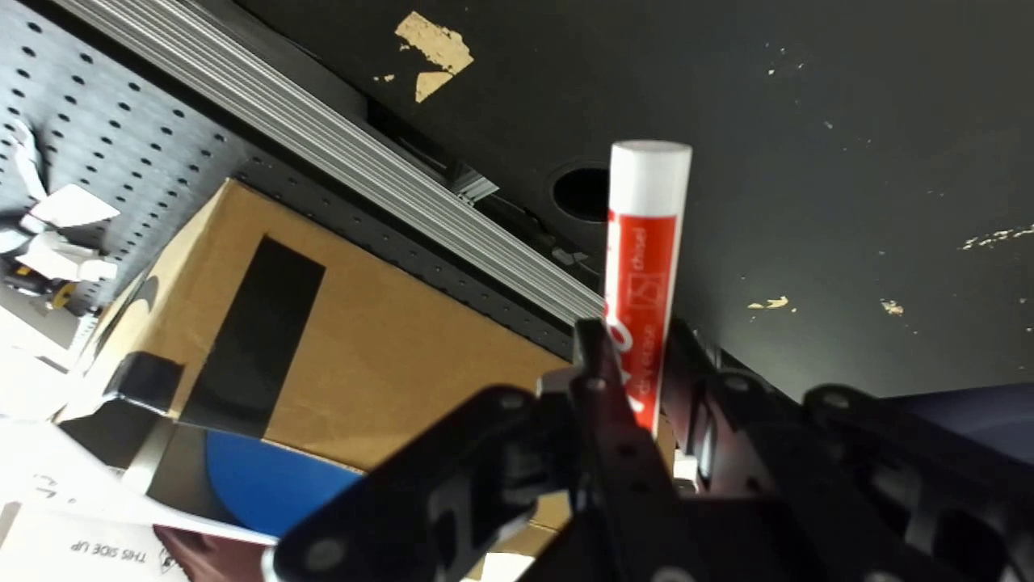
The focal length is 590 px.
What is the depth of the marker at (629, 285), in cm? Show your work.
Physical size ~ 1.7 cm
Edge pixels: (604, 282), (674, 291)
Size in the image = sqrt((674 - 604)**2 + (291 - 282)**2) = 71 px
Depth = focal length * physical size / size in the image = 590 * 1.7 / 71 = 14.1 cm
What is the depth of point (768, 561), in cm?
8.3
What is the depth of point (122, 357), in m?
0.359
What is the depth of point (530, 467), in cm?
12.0
